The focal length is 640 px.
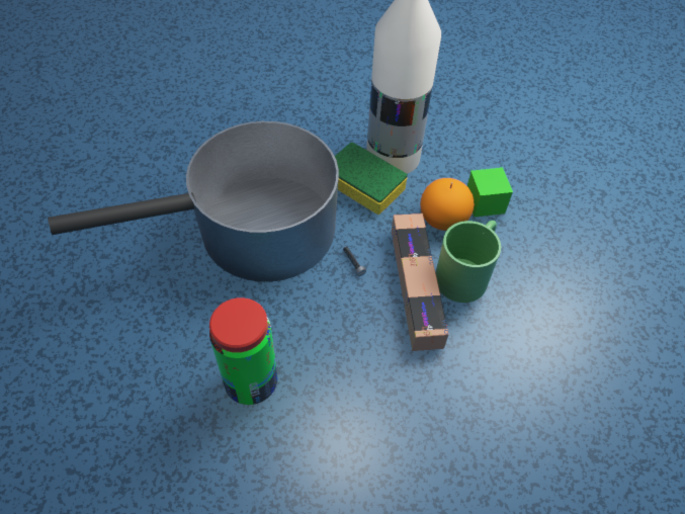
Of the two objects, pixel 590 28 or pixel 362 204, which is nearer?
pixel 362 204

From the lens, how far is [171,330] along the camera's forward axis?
2.738ft

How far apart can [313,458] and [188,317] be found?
25.3 cm

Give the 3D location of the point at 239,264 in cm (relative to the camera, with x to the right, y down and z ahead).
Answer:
(-13.8, 1.0, 85.6)

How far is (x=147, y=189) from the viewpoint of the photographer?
3.199 ft

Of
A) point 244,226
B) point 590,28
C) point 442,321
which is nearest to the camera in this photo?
point 442,321

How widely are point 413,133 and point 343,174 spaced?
0.395ft

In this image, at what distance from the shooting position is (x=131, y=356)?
2.662 feet

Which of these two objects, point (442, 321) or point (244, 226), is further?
point (244, 226)

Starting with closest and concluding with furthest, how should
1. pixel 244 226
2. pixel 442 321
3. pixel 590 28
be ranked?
pixel 442 321 < pixel 244 226 < pixel 590 28

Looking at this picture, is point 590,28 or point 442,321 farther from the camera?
point 590,28

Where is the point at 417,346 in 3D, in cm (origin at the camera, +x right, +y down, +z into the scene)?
(9.6, 11.5, 81.4)

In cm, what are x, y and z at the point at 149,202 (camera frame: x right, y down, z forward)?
(-24.0, -6.7, 79.8)

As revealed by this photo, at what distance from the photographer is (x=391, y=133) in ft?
3.061

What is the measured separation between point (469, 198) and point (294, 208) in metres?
0.258

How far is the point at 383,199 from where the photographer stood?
36.85 inches

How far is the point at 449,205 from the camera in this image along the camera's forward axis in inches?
34.95

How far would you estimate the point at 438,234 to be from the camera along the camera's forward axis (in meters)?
0.938

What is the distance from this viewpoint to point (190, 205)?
0.819 meters

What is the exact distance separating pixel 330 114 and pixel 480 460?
24.31 inches

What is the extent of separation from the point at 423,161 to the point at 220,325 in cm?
49.4

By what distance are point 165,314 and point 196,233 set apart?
0.453ft

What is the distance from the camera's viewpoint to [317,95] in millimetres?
1112
